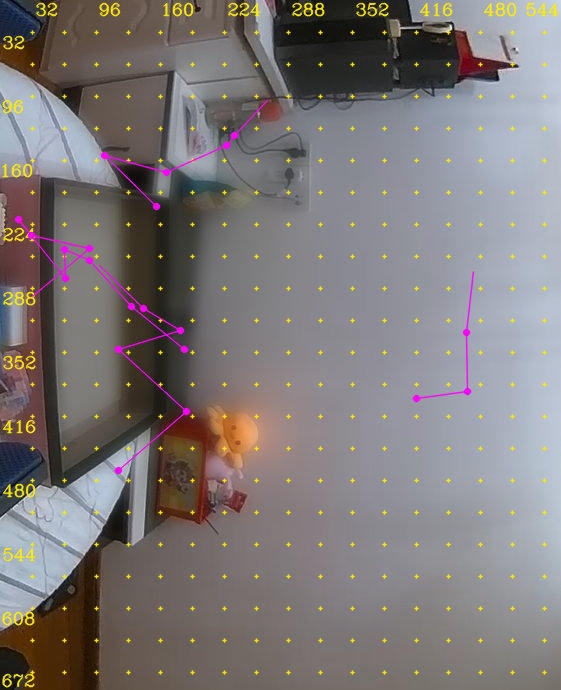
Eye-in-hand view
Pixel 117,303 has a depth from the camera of 56cm.
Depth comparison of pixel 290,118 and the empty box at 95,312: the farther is pixel 290,118.
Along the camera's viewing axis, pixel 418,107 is 150cm out.
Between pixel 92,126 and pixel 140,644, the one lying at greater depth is pixel 140,644.
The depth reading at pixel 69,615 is 171cm.
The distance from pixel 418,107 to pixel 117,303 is 140cm.
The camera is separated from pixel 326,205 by 158cm.
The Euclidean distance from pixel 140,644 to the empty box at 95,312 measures 191cm.
